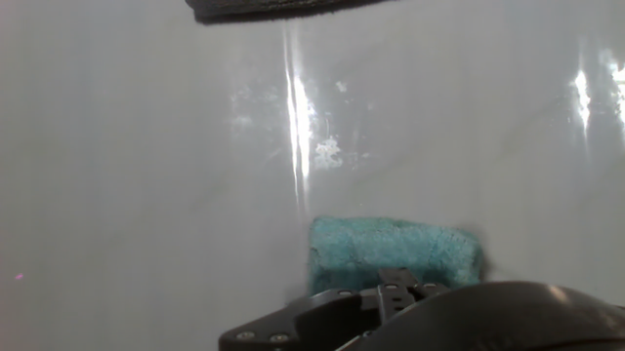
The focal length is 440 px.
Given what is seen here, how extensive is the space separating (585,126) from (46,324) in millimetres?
477

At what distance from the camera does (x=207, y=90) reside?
37.1 cm

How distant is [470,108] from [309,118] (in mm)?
137

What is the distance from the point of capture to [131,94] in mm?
369

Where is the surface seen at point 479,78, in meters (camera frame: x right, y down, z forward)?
(0.136, -0.084, 0.375)

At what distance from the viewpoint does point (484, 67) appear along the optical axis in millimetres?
376

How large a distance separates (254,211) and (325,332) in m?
0.252

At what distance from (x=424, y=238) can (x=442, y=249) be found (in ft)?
0.050

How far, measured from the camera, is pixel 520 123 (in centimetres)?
37.5

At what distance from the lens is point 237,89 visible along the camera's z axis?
1.218 feet

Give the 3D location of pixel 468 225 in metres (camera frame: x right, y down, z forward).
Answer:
(0.126, 0.041, 0.372)

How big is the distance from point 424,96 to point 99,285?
312 millimetres

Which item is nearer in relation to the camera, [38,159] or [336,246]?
[336,246]

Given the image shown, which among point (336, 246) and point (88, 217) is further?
point (88, 217)

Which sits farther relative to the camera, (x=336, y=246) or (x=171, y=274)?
(x=171, y=274)

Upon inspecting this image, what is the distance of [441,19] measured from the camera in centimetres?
37.6

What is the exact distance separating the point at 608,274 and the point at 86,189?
1.449ft

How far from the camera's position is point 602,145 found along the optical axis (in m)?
0.376

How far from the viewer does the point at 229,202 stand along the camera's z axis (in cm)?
36.8

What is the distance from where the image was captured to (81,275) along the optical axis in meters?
0.363

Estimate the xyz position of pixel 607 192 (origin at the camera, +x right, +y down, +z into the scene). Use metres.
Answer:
(0.244, 0.013, 0.375)
